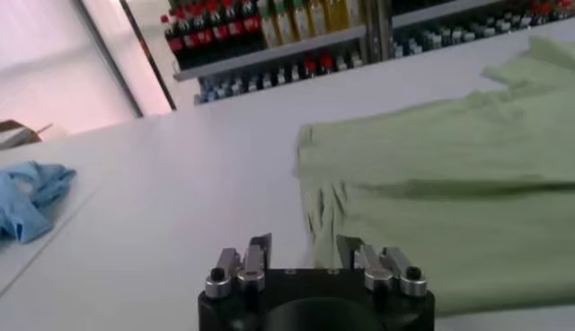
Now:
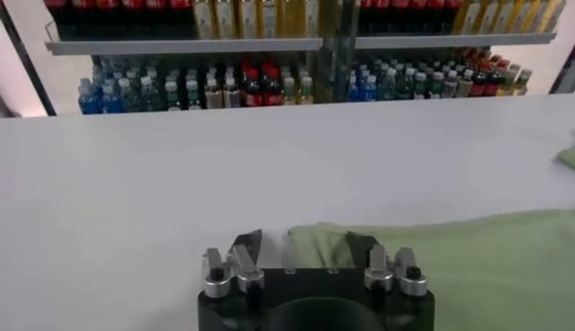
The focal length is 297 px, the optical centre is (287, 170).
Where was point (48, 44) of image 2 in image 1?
[174, 76]
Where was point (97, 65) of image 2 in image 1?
[202, 84]
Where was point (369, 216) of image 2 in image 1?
[343, 117]
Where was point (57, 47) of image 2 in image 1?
[179, 76]
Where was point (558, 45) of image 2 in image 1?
out of view
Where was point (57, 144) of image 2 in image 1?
[196, 115]
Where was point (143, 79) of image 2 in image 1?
[233, 87]
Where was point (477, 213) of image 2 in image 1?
[405, 107]
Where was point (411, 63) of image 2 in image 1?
[460, 26]
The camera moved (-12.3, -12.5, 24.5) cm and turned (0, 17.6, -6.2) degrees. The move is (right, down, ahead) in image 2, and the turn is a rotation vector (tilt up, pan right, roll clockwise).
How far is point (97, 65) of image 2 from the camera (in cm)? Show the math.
Same point in image 1: (202, 84)
Lens distortion: small
With the camera's turn undone = (202, 84) rotated by (0, -17.6, 6.2) degrees = (102, 56)
Disparity in y = 56 - 65 = -9 px, too small to triangulate
Estimated depth: about 114.3 cm
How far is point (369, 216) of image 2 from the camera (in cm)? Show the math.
Same point in image 1: (343, 117)
Lens distortion: small
With the camera's turn undone = (343, 117) rotated by (0, -17.6, 6.2) degrees = (256, 119)
Disparity in x = 256 - 369 = -113 px
Pixels from centre = 256 - 287 = -31 px
Depth = (focal length * move right - pixels from centre * move ahead) / disparity = (297 * (-12.3) - (-31) * 24.5) / (-113) = (-3653.1 - (-759.5)) / (-113) = -2893.6 / (-113) = 25.6 cm
